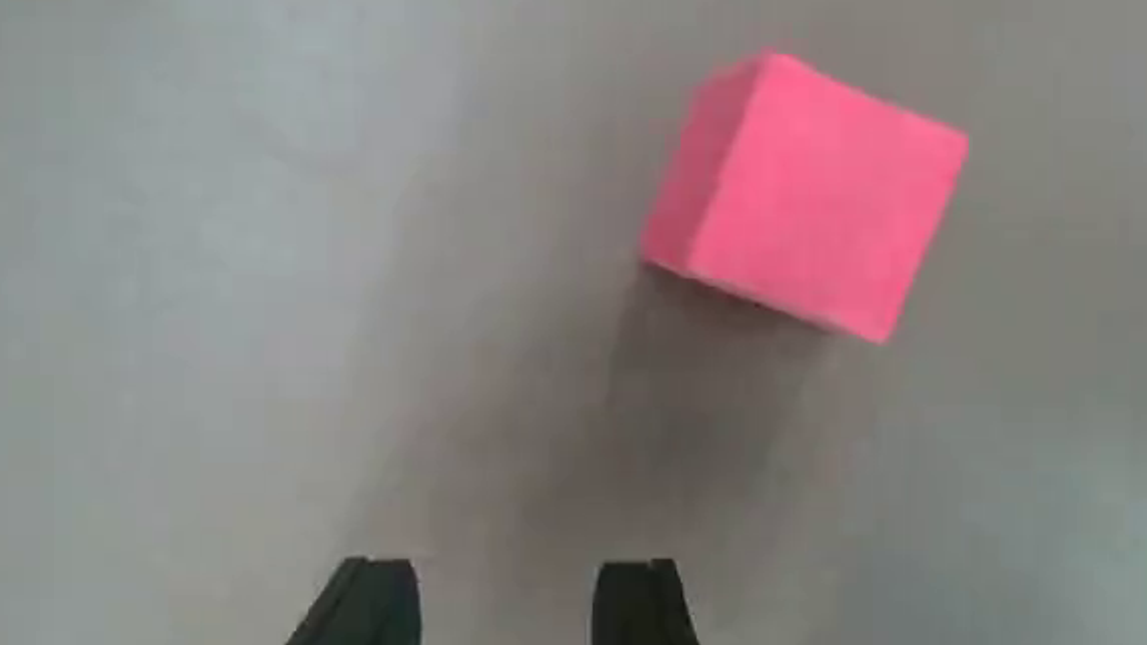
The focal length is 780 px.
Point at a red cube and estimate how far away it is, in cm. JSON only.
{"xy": [807, 193], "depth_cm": 20.1}
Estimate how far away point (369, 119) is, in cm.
23.6
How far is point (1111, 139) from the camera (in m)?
0.27
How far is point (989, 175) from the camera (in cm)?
26.9
